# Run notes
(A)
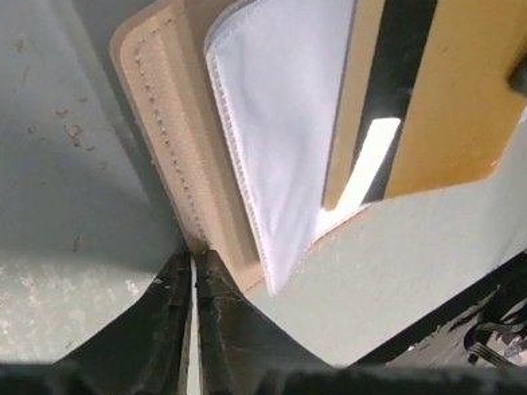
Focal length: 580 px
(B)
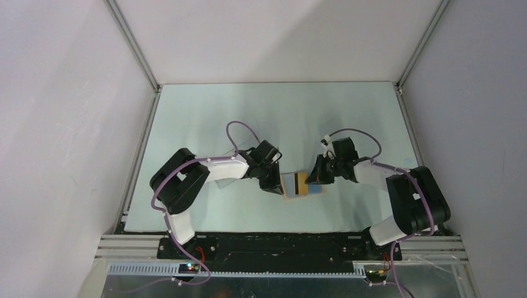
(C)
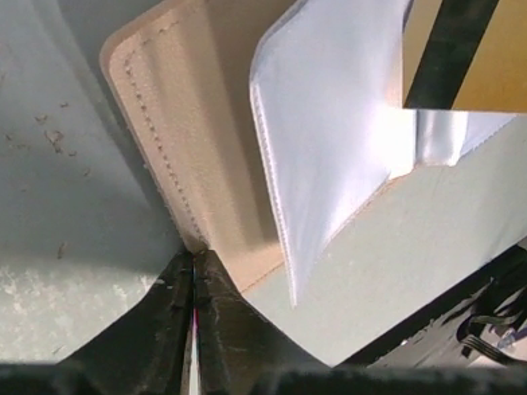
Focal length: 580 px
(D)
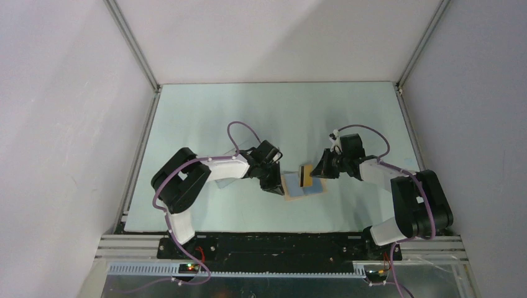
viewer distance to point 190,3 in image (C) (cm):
9.9
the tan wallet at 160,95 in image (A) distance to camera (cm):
10.7
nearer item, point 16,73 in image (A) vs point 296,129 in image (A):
point 16,73 in image (A)
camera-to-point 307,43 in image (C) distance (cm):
11.4
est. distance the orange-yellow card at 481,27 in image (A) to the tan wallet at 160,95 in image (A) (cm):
7.8
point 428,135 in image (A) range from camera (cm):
15.9
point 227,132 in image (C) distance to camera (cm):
12.5
